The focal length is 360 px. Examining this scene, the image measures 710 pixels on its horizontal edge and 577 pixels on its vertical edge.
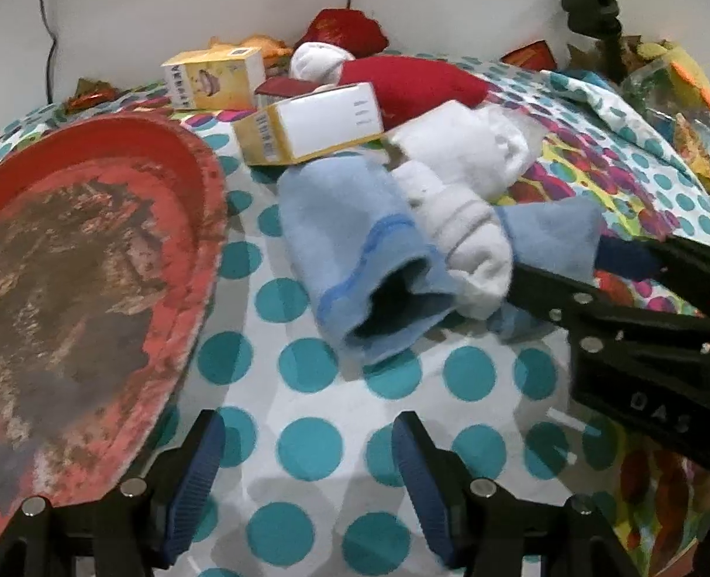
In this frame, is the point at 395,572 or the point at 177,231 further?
the point at 177,231

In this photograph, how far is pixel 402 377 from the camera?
0.458ft

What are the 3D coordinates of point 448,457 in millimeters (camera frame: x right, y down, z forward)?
(26, 44, 86)

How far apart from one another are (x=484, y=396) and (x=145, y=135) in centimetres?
25.3

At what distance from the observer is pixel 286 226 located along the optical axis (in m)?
0.151

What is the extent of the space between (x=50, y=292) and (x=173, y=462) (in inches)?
6.12

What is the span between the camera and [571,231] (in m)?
0.138

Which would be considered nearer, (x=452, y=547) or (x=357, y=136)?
(x=452, y=547)

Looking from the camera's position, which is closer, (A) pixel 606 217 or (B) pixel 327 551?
(B) pixel 327 551

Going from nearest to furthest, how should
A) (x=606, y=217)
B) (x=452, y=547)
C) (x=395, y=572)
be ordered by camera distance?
(x=452, y=547)
(x=395, y=572)
(x=606, y=217)

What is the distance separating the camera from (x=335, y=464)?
118mm

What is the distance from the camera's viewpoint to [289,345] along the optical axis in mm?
145

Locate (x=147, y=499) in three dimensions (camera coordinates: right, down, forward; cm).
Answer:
(-4.7, 4.8, 6.2)

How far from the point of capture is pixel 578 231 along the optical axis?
0.449 ft

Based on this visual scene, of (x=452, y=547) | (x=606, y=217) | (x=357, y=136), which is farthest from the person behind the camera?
(x=606, y=217)

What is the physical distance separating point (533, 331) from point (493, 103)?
0.250 metres

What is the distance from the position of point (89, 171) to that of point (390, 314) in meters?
0.257

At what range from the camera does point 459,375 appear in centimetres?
14.1

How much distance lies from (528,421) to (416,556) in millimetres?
71

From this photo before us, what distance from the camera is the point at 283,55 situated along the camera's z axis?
28.3cm

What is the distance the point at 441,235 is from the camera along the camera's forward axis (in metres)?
0.135

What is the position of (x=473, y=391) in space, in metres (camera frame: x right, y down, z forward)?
(0.049, 0.041, 0.138)

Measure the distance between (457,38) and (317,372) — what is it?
43.7 cm
